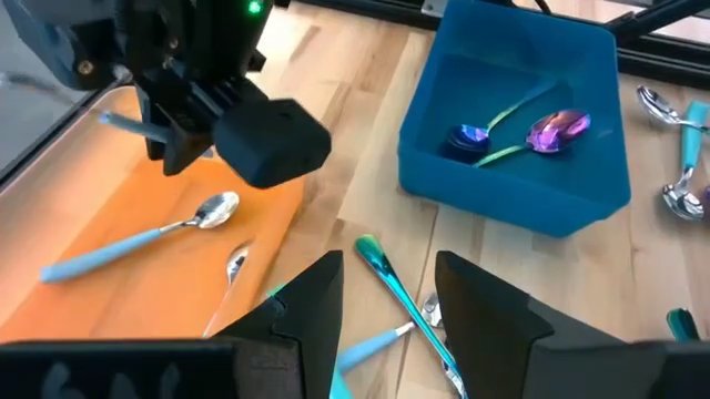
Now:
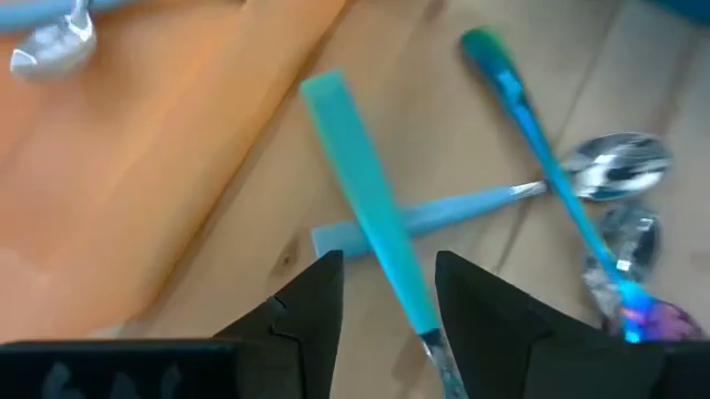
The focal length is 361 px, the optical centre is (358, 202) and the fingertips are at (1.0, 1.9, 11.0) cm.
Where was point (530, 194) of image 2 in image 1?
[408, 330]
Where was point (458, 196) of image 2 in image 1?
[366, 341]
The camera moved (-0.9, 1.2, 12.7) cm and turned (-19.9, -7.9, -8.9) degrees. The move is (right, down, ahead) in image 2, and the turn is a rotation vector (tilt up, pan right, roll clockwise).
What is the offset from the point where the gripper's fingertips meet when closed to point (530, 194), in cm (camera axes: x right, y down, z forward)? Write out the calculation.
Same point in image 1: (408, 330)
Lens distortion: small
Corrected for the turn = (408, 330) rotated by (19.9, 7.9, 8.9) degrees = (445, 211)
Disparity in x = 445 − 530 = -85 px
Pixels from centre = 445 − 358 = 87 px
Depth = (focal length × move right − pixels from centre × move ahead) ÷ disparity = (361 × (-0.9) − 87 × 12.7) ÷ (-85) = (-324.9 − 1104.9) ÷ (-85) = -1429.8 ÷ (-85) = 16.8 cm
Right of the camera = (x − centre x) × depth ÷ focal length = (530 − 358) × 16.8 ÷ 361 = 8.0 cm
Down from the camera = (y − centre y) × depth ÷ focal length = (194 − 202) × 16.8 ÷ 361 = -0.4 cm
Offset = (right, down, depth) − fingertips = (8.0, -0.4, 16.8) − (1.0, 1.9, 11.0) = (7.0, -2.3, 5.8) cm
Would closing now pinch that exact spot? no
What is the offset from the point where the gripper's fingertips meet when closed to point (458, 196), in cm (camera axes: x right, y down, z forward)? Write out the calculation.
Same point in image 1: (366, 341)
Lens distortion: small
Corrected for the turn = (366, 341) rotated by (19.9, 7.9, 8.9) degrees = (403, 214)
Disparity in x = 403 − 458 = -55 px
Pixels from centre = 403 − 358 = 45 px
Depth = (focal length × move right − pixels from centre × move ahead) ÷ disparity = (361 × (-0.9) − 45 × 12.7) ÷ (-55) = (-324.9 − 571.5) ÷ (-55) = -896.4 ÷ (-55) = 16.3 cm
Right of the camera = (x − centre x) × depth ÷ focal length = (458 − 358) × 16.3 ÷ 361 = 4.5 cm
Down from the camera = (y − centre y) × depth ÷ focal length = (196 − 202) × 16.3 ÷ 361 = -0.3 cm
Offset = (right, down, depth) − fingertips = (4.5, -0.3, 16.3) − (1.0, 1.9, 11.0) = (3.5, -2.2, 5.3) cm
Would closing now pinch that exact spot? no
